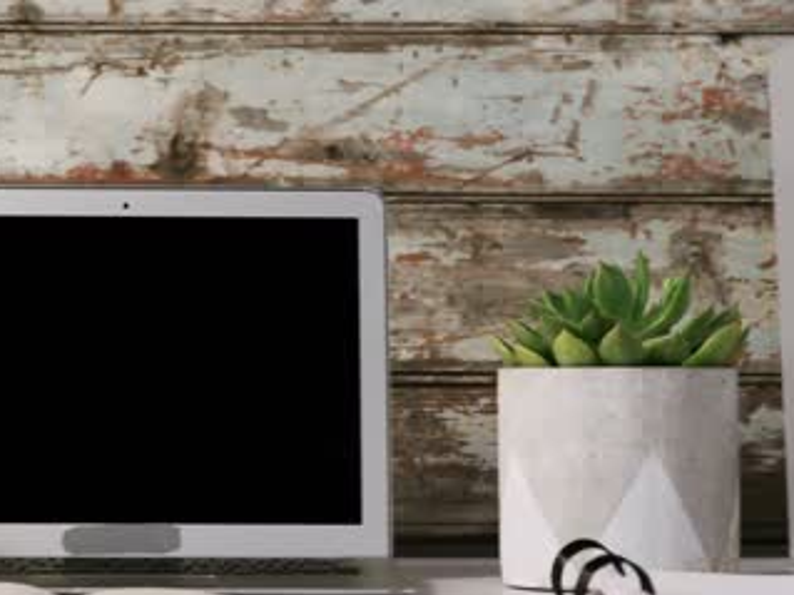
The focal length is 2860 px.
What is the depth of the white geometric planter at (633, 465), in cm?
160.1
